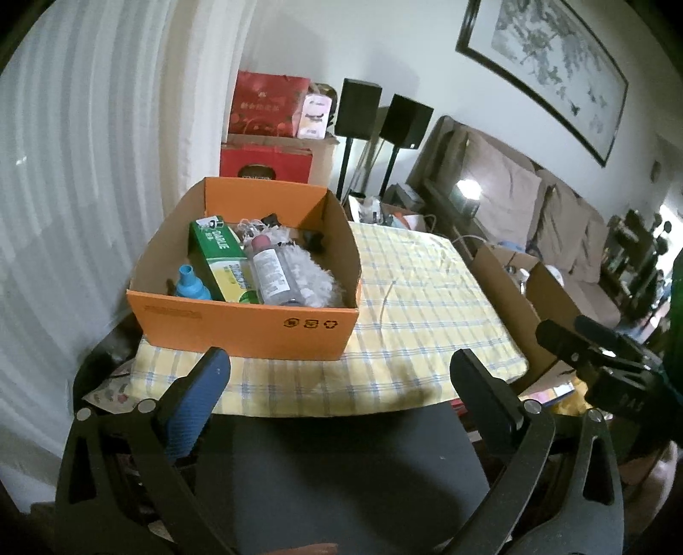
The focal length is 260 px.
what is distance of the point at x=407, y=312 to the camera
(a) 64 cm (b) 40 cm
(b) 40 cm
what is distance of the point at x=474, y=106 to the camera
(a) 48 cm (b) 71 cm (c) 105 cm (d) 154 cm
(c) 105 cm
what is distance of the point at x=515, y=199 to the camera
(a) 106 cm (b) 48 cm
(a) 106 cm
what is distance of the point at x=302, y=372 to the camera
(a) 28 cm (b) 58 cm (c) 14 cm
(a) 28 cm
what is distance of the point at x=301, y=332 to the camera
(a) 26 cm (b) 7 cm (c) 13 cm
(a) 26 cm
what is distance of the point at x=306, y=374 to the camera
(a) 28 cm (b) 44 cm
(a) 28 cm
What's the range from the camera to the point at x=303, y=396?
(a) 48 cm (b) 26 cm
(b) 26 cm
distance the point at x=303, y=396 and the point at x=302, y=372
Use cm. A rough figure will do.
3 cm
